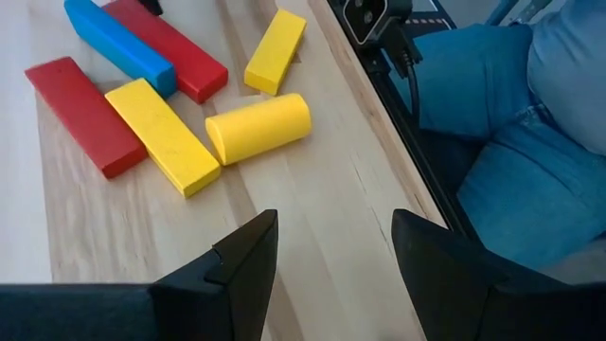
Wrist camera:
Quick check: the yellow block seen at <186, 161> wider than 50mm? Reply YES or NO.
NO
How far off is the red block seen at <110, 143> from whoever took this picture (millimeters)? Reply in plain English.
Looking through the camera, the red block seen at <110, 143> is about 165mm away.
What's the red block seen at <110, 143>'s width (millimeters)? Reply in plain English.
Side to side, the width of the red block seen at <110, 143> is about 25mm.
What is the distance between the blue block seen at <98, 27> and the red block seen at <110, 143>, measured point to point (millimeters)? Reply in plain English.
The direct distance between the blue block seen at <98, 27> and the red block seen at <110, 143> works out to 77mm.
